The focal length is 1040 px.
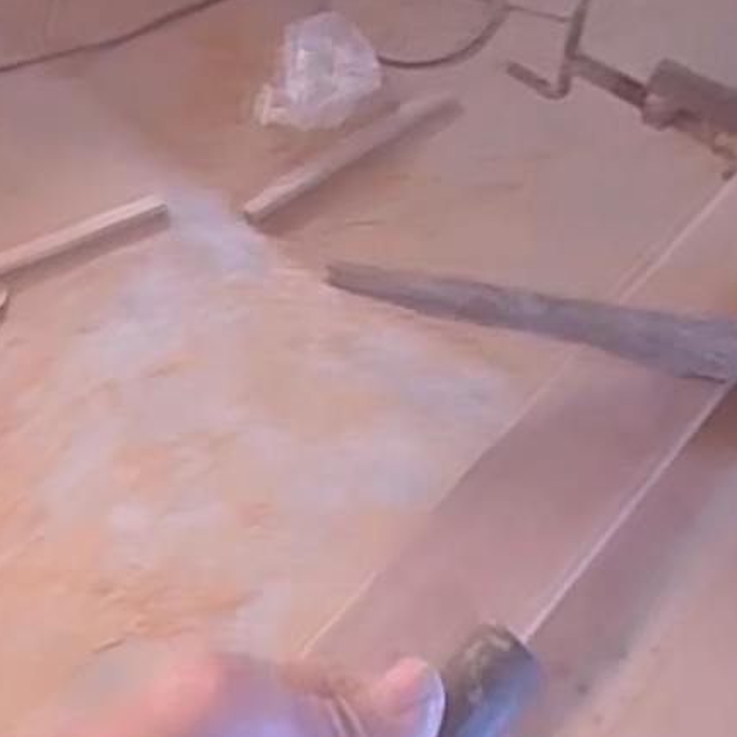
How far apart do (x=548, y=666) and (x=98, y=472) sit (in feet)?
2.971

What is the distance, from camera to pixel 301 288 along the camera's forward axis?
5.118ft

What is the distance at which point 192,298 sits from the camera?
4.936 feet

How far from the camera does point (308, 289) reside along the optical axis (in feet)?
5.127

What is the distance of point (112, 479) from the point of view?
1338 mm

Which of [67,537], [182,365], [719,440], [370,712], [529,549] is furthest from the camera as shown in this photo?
[182,365]

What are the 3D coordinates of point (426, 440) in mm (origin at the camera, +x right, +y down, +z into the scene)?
(73, 95, 1408)

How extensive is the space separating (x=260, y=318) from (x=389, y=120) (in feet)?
1.867

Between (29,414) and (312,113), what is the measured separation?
0.782m

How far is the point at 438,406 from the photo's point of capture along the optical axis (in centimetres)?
145.5

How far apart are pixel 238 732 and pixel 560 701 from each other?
31.3 centimetres

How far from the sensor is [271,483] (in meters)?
1.350

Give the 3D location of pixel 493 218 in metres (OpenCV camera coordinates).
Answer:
(0.200, -0.249, 1.753)

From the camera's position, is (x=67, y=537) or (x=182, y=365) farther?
(x=182, y=365)

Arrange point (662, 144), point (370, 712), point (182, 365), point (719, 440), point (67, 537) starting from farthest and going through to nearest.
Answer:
point (662, 144)
point (182, 365)
point (67, 537)
point (719, 440)
point (370, 712)

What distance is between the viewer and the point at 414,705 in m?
0.285

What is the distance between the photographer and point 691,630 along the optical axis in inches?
22.19

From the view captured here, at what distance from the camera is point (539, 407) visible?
0.623 meters

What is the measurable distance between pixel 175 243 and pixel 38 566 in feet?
1.835

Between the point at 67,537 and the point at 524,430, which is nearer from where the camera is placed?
the point at 524,430

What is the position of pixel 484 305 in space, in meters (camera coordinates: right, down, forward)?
(0.064, -0.036, 0.607)

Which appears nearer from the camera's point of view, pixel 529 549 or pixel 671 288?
pixel 529 549

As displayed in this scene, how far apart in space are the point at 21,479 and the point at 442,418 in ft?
1.864
